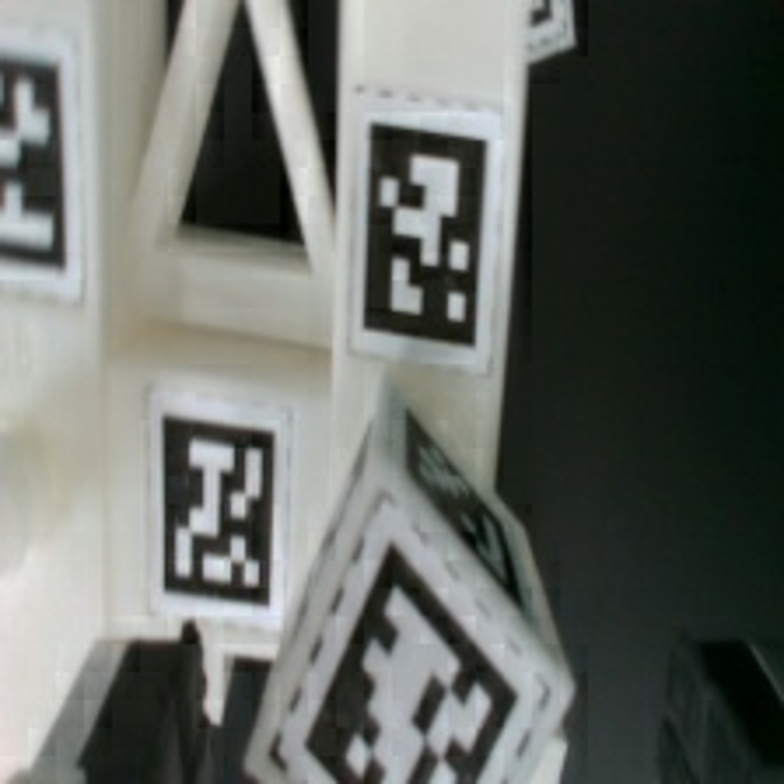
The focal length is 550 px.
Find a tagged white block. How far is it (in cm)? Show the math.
Position in the image: (421, 642)
Edges: (311, 580), (571, 686)
Apparent size = √((571 − 311)² + (686 − 580)²) = 281 px
Real size ≈ 3.3 cm
Distance = focal length × real size ÷ apparent size = 550 × 3.3 ÷ 281 = 6.5 cm
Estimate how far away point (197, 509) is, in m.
0.099
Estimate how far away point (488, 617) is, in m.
0.068
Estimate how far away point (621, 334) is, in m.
0.199
